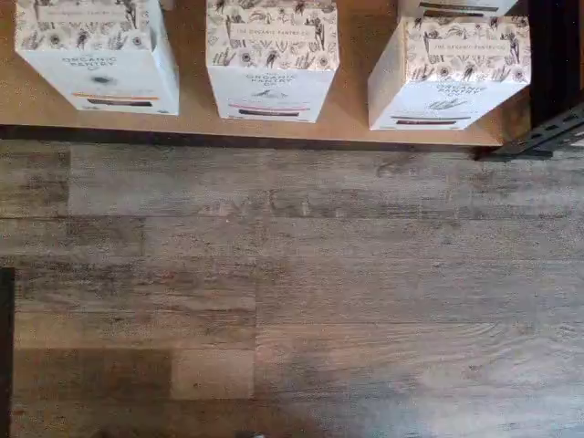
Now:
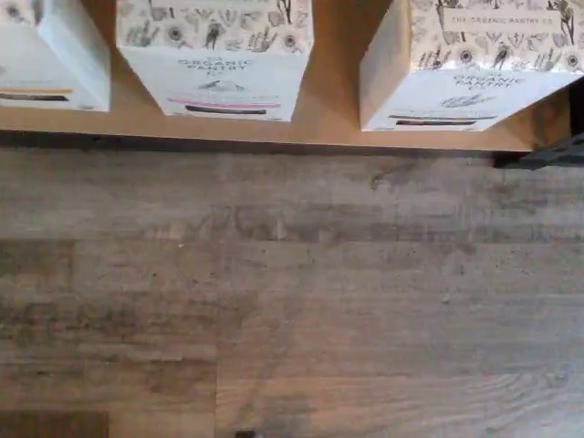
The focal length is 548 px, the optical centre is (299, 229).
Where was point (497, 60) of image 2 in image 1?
[466, 74]
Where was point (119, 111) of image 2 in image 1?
[186, 115]
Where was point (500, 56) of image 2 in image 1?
[468, 71]
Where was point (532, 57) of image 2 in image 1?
[490, 72]
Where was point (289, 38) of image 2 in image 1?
[323, 60]
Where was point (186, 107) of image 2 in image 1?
[239, 110]
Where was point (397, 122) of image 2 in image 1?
[397, 122]
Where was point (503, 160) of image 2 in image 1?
[481, 154]
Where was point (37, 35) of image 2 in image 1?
[151, 58]
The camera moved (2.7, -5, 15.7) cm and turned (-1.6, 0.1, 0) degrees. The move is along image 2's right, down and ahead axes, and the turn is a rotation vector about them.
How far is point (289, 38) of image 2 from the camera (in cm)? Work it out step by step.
Same point in image 1: (323, 60)
Lens distortion: small
Corrected for the turn = (323, 60) rotated by (1.6, -0.1, 0) degrees = (322, 43)
Parallax in x = 322 - 289 = 33 px
Pixels from centre = 322 - 299 = 23 px
Depth = (focal length * move right - pixels from centre * move ahead) / parallax = (548 * 2.7 - 23 * 15.7) / 33 = (1479.6 - 361.1) / 33 = 1118.5 / 33 = 33.9 cm
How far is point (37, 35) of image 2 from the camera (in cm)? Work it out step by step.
Same point in image 1: (151, 58)
Lens distortion: small
Corrected for the turn = (151, 58) rotated by (1.6, -0.1, 0) degrees = (149, 41)
Parallax in x = 149 - 37 = 112 px
Pixels from centre = 149 - 299 = -150 px
Depth = (focal length * move right - pixels from centre * move ahead) / parallax = (548 * 2.7 - (-150) * 15.7) / 112 = (1479.6 - (-2355)) / 112 = 3834.6 / 112 = 34.2 cm
